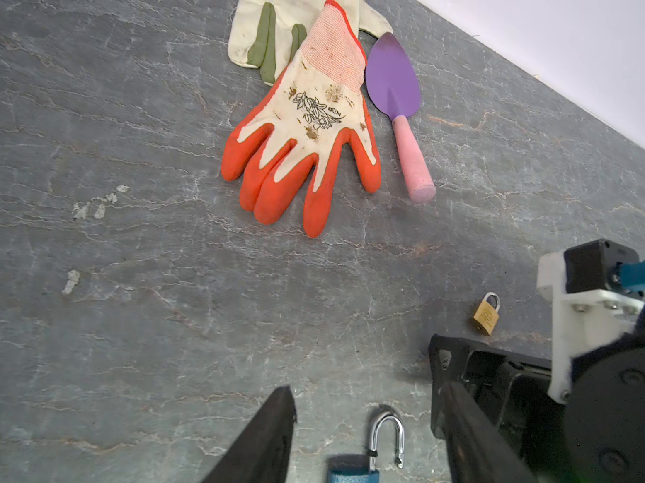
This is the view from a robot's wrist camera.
Prompt: Between the small brass padlock and the purple trowel, which object is the farther one from the gripper's fingertips?
[A] the purple trowel
[B] the small brass padlock
Response: A

Prompt: The small brass padlock is the goal: which vertical direction on screen gets the orange glove there?
[A] up
[B] down
Response: B

Prompt: Quick check: is the hand left or right of the orange glove in the frame?
[A] left
[B] right
Response: B

